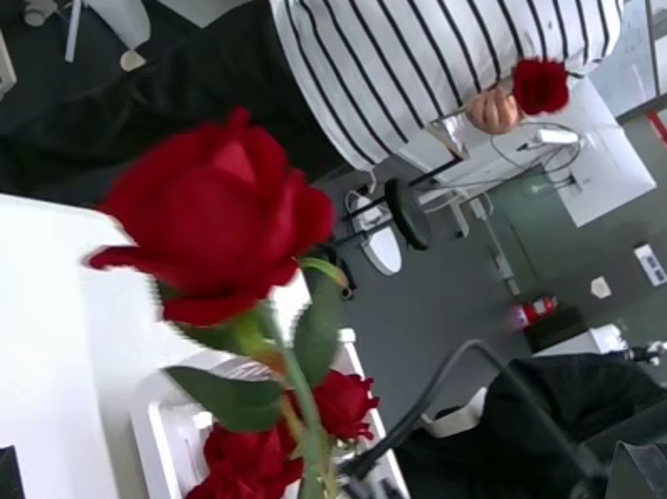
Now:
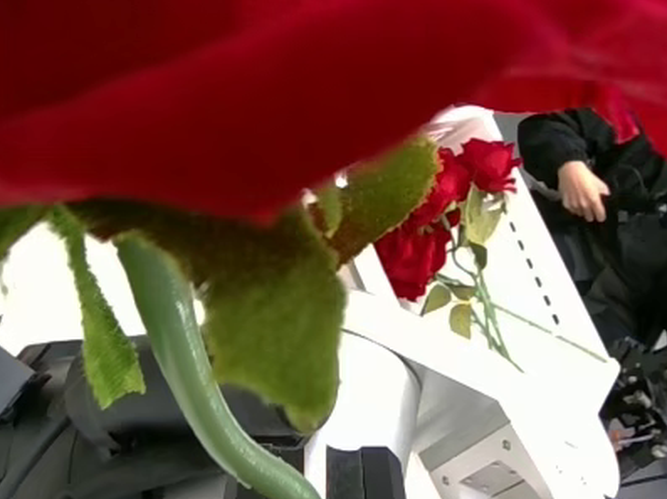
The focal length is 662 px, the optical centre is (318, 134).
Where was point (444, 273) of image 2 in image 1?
out of view
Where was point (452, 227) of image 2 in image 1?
[289, 482]
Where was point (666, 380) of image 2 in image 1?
out of view
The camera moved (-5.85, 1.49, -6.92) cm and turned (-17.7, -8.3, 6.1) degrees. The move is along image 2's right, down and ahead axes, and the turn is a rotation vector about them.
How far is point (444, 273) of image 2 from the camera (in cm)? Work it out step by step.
In image 1: out of view, so can't triangulate
Depth by eye ≈ 73.9 cm
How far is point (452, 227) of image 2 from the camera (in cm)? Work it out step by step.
In image 1: (289, 482)
Lens distortion: small
Without the rotation = (289, 482) rotated by (17.7, 8.3, -6.1) degrees = (407, 249)
Parallax in x = 407 - 452 = -45 px
Pixels from centre = 407 - 318 = 89 px
Depth = (focal length · move right - pixels from centre · move ahead) / parallax = (662 · (-5.85) - 89 · (-6.92)) / (-45) = (-3872.7 - (-615.88)) / (-45) = -3256.82 / (-45) = 72.4 cm
